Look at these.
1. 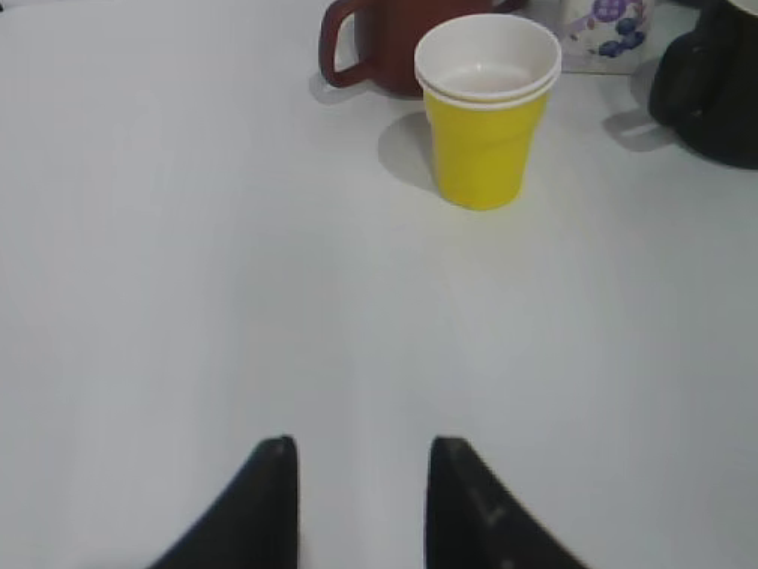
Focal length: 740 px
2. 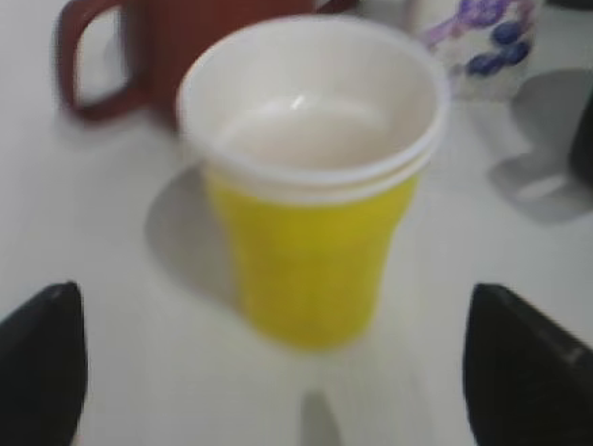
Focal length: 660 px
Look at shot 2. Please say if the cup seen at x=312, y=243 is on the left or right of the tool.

Right.

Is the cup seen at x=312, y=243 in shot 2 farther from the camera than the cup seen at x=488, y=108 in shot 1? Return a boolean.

False

